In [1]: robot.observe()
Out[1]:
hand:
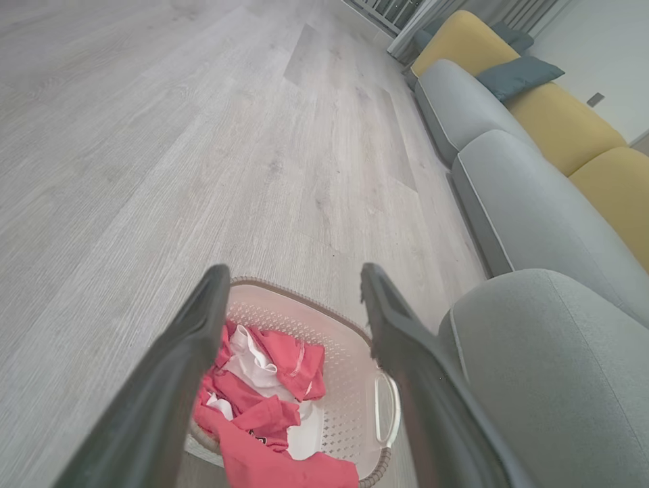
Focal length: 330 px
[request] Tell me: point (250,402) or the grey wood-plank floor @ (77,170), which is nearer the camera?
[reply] point (250,402)
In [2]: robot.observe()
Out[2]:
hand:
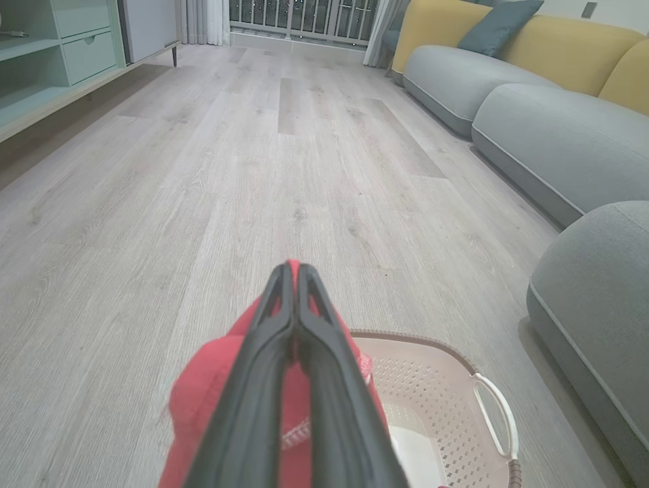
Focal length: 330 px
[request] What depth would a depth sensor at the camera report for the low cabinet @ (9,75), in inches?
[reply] 41.4 in
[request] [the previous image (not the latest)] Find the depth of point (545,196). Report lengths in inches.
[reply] 50.8 in
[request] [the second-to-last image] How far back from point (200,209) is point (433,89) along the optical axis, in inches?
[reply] 68.2 in
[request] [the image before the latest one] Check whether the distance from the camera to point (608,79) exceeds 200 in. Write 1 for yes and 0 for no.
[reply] 0
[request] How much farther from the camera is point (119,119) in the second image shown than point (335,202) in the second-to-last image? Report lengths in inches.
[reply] 14.1 in
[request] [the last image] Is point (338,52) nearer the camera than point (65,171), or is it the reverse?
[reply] point (65,171)
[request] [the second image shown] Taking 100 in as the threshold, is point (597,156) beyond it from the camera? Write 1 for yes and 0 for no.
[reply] 0
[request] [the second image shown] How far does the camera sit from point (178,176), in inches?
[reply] 43.9 in
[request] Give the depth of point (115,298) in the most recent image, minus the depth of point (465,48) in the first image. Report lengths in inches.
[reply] -80.8 in
